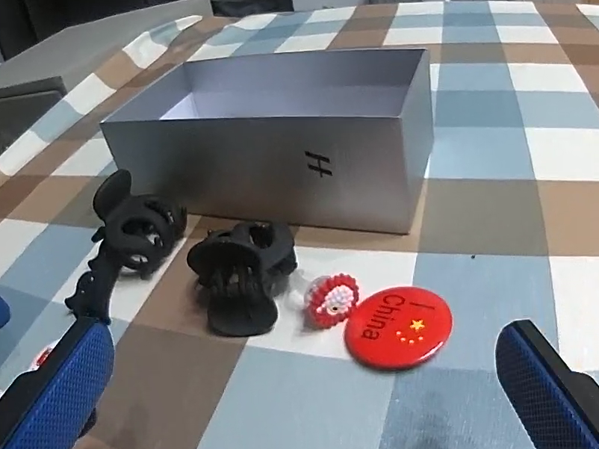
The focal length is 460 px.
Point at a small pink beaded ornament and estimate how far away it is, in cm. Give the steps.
Location: (333, 302)
Endpoints: (311, 324), (348, 274)
Span in the image = √((348 − 311)² + (324 − 274)²) = 62 px
Actual span ≈ 2.6 cm
Depth = focal length × actual span ÷ span in the image = 460 × 2.6 ÷ 62 = 19.3 cm
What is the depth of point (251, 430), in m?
0.151
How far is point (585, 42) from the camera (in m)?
0.401
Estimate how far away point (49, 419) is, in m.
0.073
